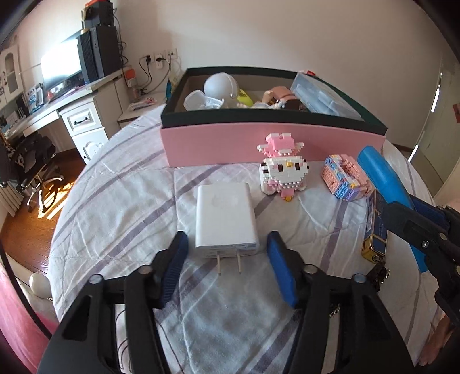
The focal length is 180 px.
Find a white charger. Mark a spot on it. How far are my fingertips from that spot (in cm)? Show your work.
Where the fingertips would meet: at (225, 235), depth ~ 13.1 cm
White charger: at (224, 216), depth ~ 11.2 cm
Forward = object depth - fingertip depth = 11.2 - 13.1 = -1.9 cm
Right of the fingertips ~ -0.1 cm
Down from the fingertips ~ -1.8 cm
Distance = sqrt(forward**2 + right**2 + down**2) = sqrt((-1.9)**2 + (-0.1)**2 + (-1.8)**2) = 2.6 cm
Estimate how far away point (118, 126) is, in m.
0.930
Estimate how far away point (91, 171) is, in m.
0.171
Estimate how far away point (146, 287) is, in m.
0.063
